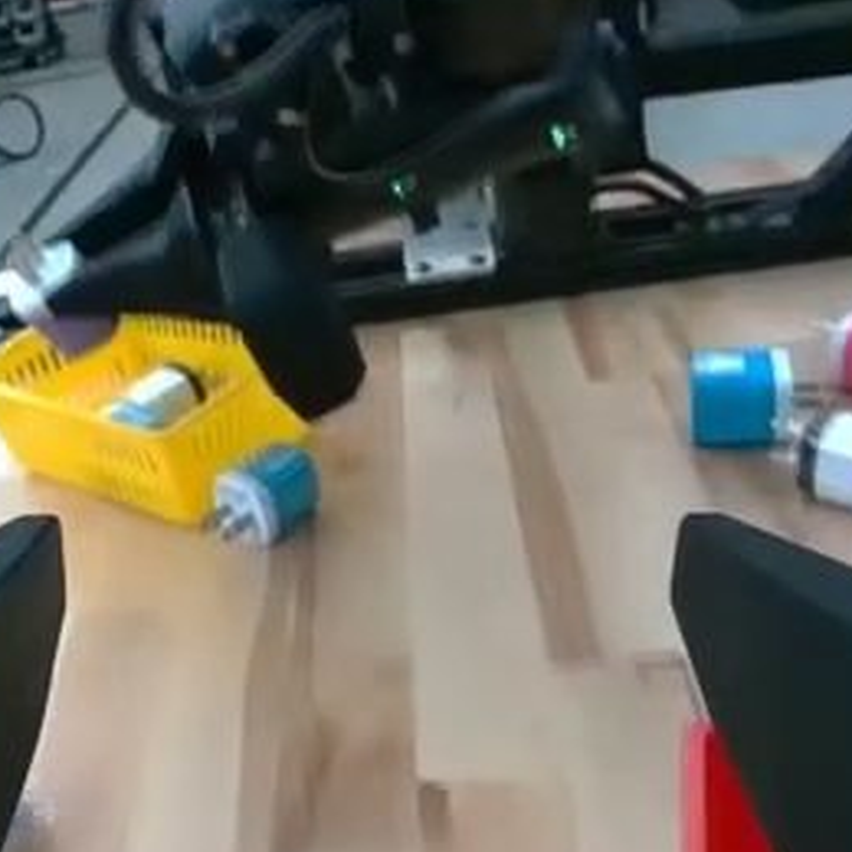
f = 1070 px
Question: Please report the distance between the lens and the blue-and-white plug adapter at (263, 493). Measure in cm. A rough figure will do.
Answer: Approximately 42 centimetres

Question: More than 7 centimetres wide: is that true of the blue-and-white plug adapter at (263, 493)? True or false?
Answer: False

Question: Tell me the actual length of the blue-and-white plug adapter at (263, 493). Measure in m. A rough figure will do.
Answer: Approximately 0.05 metres

